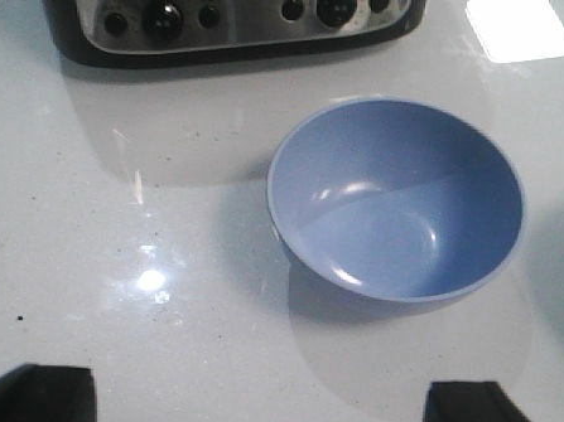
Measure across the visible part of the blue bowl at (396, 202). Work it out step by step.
True size ≈ 13.1 cm
Edges: (272, 160), (516, 241)
Apparent size = √((516 - 272)² + (241 - 160)²) = 257 px
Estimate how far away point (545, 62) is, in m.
0.454
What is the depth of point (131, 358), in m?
0.330
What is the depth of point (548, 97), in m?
0.435
